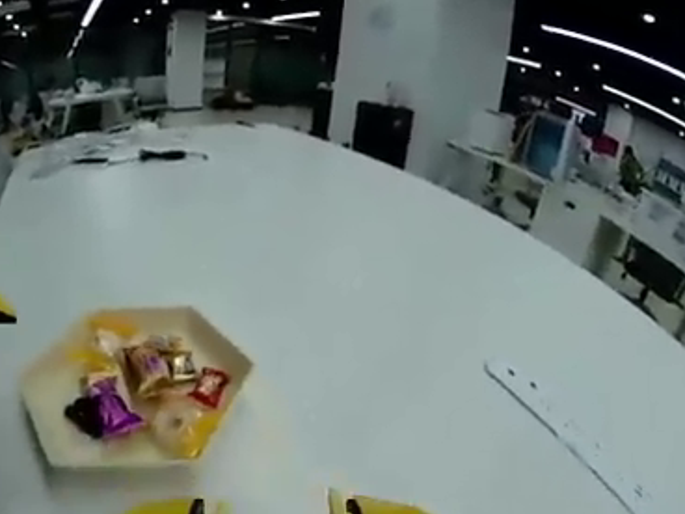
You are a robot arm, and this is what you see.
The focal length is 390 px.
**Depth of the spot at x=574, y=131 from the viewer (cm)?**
191.5 cm

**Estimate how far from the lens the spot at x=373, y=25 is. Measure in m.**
2.778 m

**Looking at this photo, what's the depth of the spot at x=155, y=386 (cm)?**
29.8 cm

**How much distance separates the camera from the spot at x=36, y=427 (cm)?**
21.7 cm

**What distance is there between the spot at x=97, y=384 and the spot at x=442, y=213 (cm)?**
85.9 cm

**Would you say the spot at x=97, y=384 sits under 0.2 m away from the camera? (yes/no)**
No

